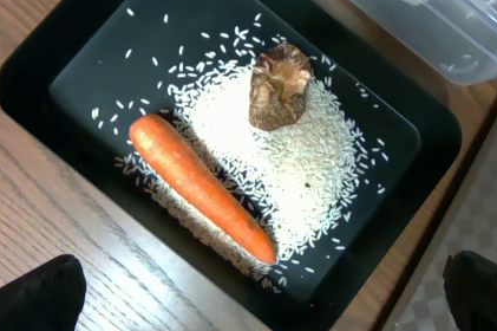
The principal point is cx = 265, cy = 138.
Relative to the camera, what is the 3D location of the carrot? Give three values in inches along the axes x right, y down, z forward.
-2.7, 0.2, 10.0

